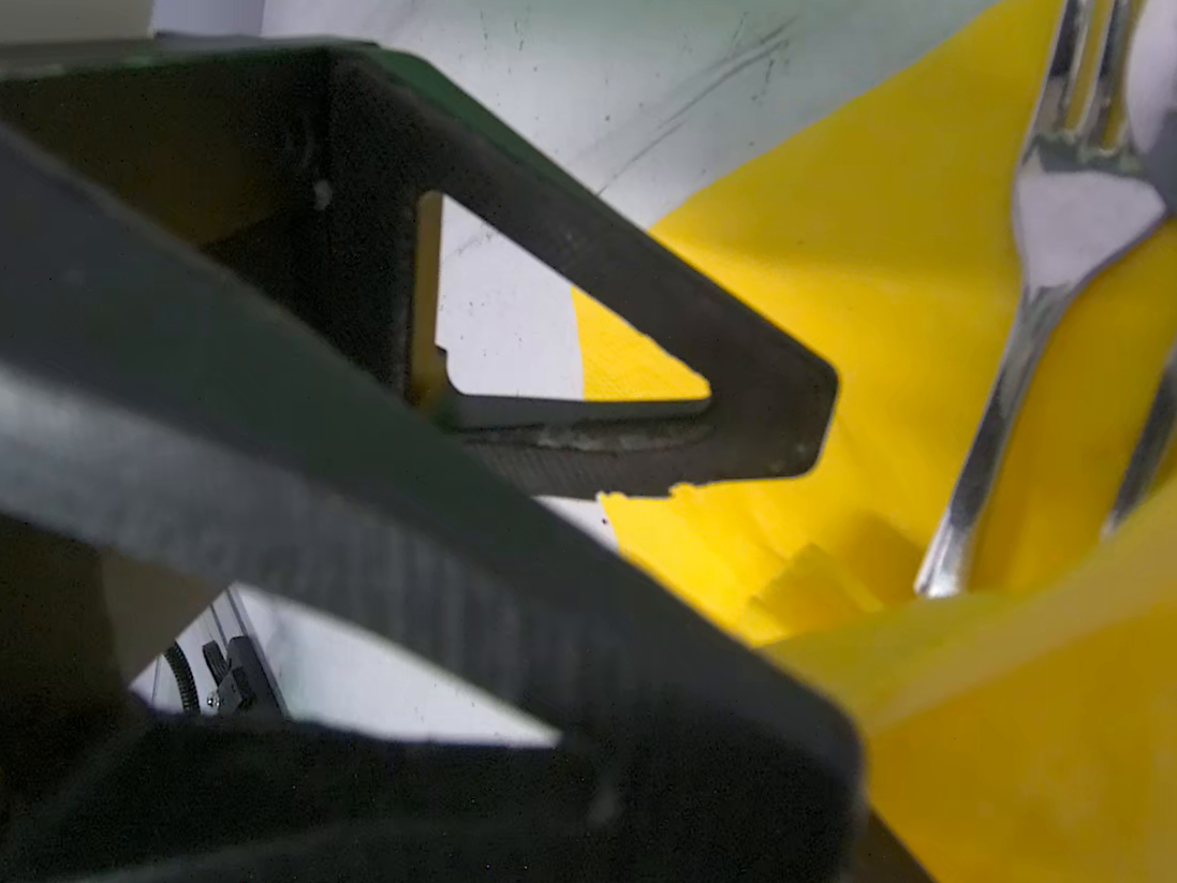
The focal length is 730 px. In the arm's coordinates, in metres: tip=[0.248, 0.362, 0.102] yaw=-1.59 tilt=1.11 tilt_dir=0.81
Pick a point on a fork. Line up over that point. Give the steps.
Fork: pixel (1085, 209)
Spot straight below the gripper: (510, 756)
Error right in the image ≈ 0.046 m
Error up in the image ≈ 0.072 m
Image right, in the arm's axes = (cos(yaw), sin(yaw)) = (cos(-1.59), sin(-1.59)) = (-0.019, -1.000)
Image up, in the arm's axes = (-sin(yaw), cos(yaw)) = (1.000, -0.019)
Move = error right * image right + error up * image up = 0.046 * (-0.019, -1.000) + 0.072 * (1.000, -0.019) = (0.071, -0.047) m
Target = tip + move = (0.248, 0.362) + (0.071, -0.047) = (0.319, 0.315) m
Length of the move = sqrt(0.071^2 + (-0.047)^2) = 0.085 m
Lined up already (within 0.02 m)? 0.085 >= 0.02, so no
